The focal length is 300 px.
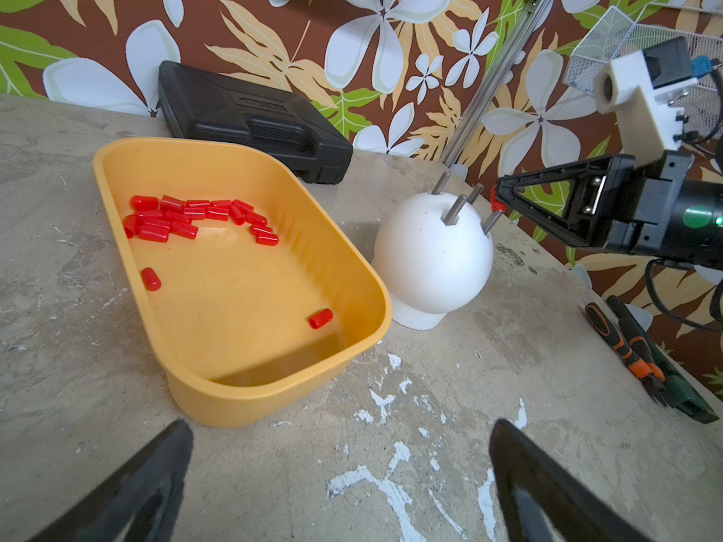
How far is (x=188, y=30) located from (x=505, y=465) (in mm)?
552

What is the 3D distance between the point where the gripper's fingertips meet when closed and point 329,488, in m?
0.126

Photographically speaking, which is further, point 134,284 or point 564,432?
point 564,432

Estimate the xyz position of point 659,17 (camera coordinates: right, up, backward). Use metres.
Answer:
(0.522, 0.417, -0.558)

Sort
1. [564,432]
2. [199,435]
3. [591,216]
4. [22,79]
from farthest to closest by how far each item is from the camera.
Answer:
[22,79] > [564,432] > [591,216] > [199,435]

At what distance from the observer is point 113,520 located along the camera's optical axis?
62 millimetres

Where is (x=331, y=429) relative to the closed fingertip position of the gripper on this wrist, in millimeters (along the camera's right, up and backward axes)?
(-16, -57, -122)

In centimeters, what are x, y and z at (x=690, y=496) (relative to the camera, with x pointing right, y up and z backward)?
(33.0, -21.2, -32.9)

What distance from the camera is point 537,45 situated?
0.711m

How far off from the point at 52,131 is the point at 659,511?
69.7cm

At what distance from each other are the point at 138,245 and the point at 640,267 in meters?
0.820

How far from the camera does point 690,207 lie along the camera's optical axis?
223 millimetres

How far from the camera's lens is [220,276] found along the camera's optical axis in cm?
26.3

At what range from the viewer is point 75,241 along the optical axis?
23.0 centimetres

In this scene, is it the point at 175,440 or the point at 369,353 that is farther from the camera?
the point at 369,353

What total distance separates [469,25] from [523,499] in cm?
80.1

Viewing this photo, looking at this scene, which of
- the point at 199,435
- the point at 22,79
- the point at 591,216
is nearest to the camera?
the point at 199,435

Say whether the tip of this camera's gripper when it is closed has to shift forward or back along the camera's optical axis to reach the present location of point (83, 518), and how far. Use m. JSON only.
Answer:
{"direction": "back", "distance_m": 0.038}

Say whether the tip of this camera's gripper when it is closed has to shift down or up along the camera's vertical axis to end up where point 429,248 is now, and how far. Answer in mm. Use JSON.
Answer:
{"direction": "up", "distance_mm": 68}

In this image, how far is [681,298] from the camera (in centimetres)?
58.5

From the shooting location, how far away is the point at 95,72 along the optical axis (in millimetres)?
374

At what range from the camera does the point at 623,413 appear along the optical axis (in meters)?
0.382

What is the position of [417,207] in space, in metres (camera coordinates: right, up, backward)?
(0.053, 0.057, -0.294)

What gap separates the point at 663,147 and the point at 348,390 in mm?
283

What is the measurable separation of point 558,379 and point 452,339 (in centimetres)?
14.3

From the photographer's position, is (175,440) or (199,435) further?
(199,435)

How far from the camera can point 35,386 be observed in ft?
0.531
